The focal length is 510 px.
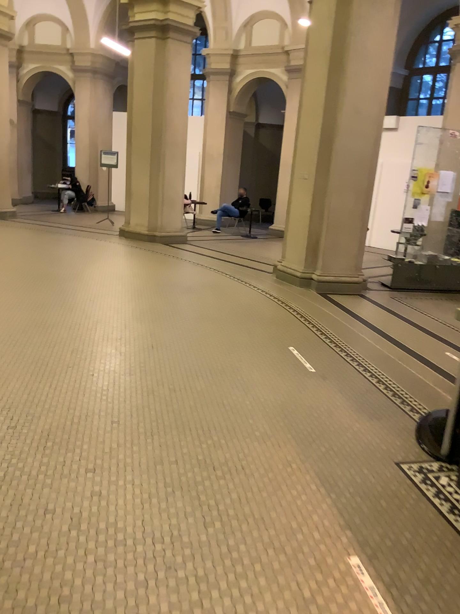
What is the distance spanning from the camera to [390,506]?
8.36 ft

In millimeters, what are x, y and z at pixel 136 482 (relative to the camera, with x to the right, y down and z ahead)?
(-464, 911, 2562)

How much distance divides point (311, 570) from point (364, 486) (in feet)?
2.37

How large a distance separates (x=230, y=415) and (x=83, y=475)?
107 cm

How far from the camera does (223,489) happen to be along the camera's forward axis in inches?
101

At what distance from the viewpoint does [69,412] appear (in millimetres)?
3189

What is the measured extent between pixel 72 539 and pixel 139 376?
5.67 feet

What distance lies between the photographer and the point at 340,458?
294 centimetres

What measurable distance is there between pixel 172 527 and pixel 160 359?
6.58ft

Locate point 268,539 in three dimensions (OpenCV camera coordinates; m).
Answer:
(0.17, 1.05, 2.24)

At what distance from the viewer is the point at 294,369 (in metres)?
4.23

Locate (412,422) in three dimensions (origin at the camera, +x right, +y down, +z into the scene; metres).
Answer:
(1.26, 0.84, 3.53)

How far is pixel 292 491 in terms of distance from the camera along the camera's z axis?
2.59m

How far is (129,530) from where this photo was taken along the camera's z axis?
222 cm

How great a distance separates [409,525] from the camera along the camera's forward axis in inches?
95.1

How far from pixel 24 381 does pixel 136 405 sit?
34.1 inches

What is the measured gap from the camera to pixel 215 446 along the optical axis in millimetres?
2961
